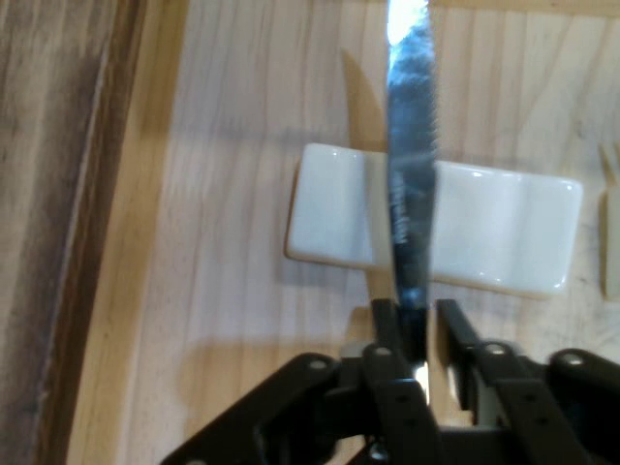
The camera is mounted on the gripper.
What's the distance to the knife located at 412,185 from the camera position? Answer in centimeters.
approximately 16.9 centimeters
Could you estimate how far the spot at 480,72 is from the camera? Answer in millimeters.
approximately 244 millimeters
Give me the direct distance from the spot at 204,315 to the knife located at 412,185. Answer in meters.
approximately 0.109 meters
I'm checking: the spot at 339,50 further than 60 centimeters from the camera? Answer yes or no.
no
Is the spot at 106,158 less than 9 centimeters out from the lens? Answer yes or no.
no
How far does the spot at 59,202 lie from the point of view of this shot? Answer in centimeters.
approximately 13.7 centimeters
